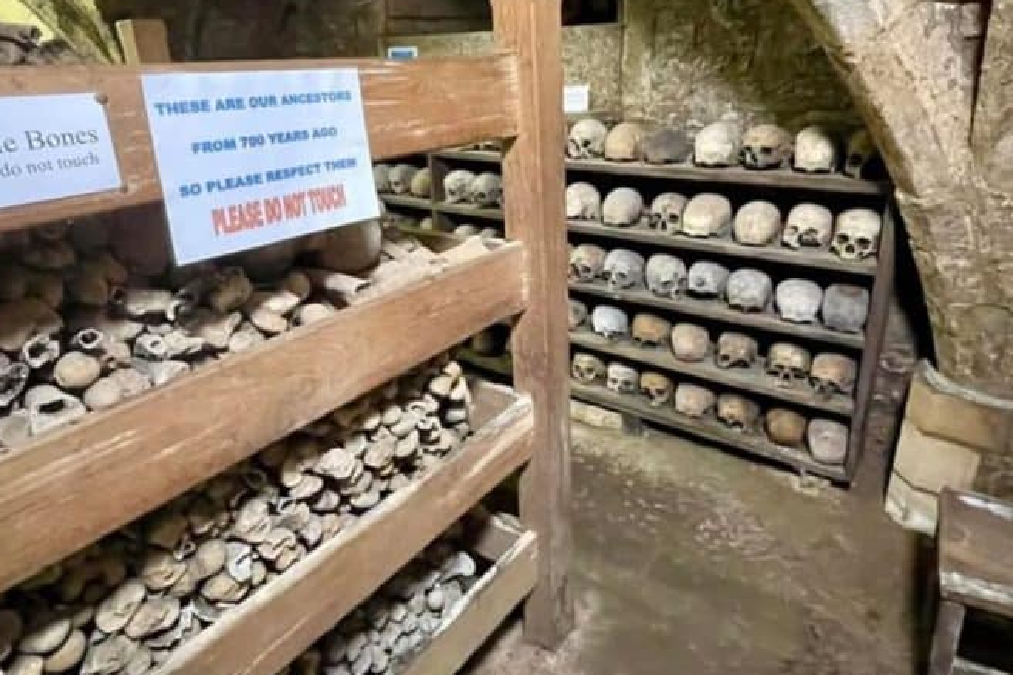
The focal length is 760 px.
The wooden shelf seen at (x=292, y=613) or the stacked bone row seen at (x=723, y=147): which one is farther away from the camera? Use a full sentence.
Between the wooden shelf seen at (x=292, y=613) and the stacked bone row seen at (x=723, y=147), the one lying at greater depth is the stacked bone row.
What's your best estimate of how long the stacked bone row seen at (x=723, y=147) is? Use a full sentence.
The longest side of the stacked bone row seen at (x=723, y=147) is approximately 102 centimetres.
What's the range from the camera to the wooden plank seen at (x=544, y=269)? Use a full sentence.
Relative to the camera, the wooden plank seen at (x=544, y=269) sits at a depth of 164 centimetres.
